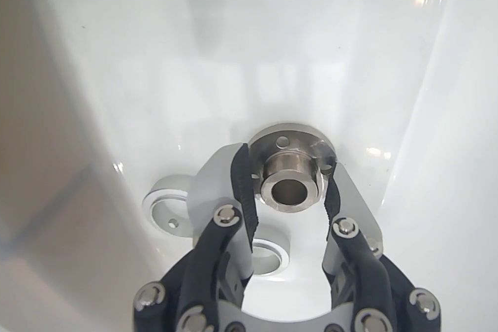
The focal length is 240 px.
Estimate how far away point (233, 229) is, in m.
0.084
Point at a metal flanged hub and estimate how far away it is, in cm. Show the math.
Position in the image: (291, 156)
Edges: (288, 124), (300, 210)
Size in pixels = sqrt((300 - 288)^2 + (210 - 124)^2) = 87 px
Real size: about 4.6 cm
Depth = focal length * real size / size in pixels = 240 * 4.6 / 87 = 12.7 cm
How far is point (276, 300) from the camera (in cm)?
23.1
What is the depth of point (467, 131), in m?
0.124
